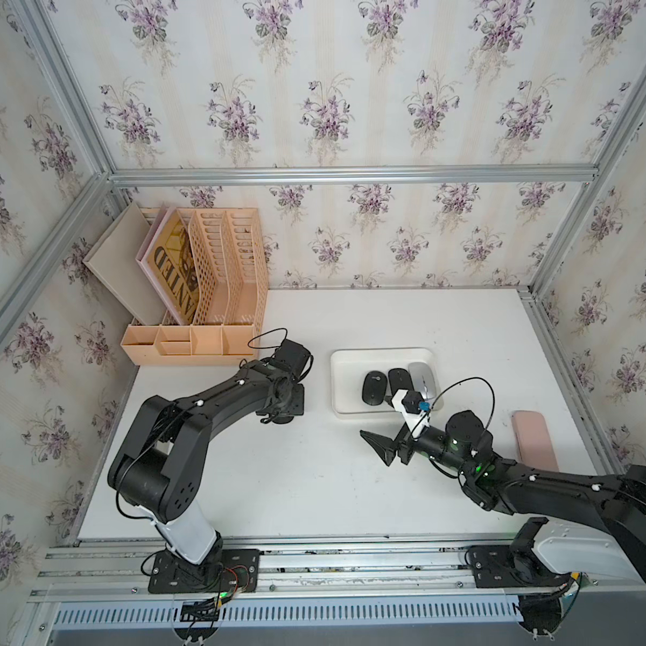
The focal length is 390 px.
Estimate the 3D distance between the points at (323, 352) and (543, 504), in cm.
61.7
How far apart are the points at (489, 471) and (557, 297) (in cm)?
74.0
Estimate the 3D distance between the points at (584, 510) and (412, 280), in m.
0.850
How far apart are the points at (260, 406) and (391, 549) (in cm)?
41.5
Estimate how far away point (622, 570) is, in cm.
49.7
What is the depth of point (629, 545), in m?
0.439
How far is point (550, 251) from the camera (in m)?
1.163
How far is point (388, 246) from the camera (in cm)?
116.7
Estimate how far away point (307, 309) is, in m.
1.177
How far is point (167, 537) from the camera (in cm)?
55.0
